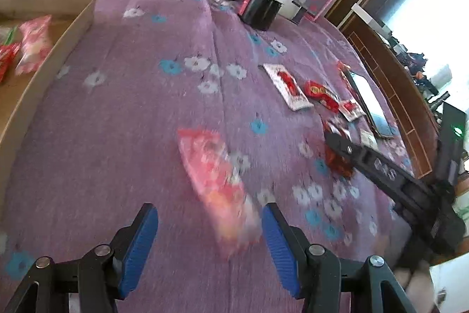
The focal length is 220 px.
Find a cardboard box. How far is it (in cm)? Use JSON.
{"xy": [43, 74], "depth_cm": 11.8}
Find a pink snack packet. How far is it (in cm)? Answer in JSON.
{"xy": [218, 191], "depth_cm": 14.3}
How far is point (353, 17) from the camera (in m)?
1.027
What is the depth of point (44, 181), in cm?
11.3
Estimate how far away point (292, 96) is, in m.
0.242
